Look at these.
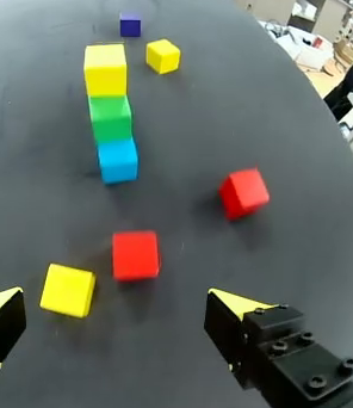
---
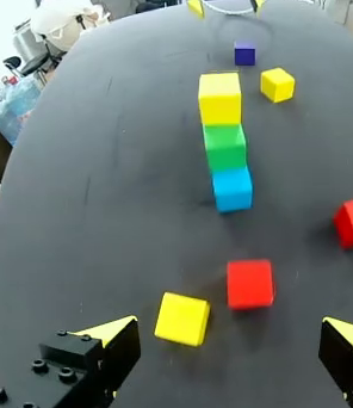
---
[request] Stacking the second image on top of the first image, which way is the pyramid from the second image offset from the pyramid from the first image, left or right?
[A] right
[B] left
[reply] A
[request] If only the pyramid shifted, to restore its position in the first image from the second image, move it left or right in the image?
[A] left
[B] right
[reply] A
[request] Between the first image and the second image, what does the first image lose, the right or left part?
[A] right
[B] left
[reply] B
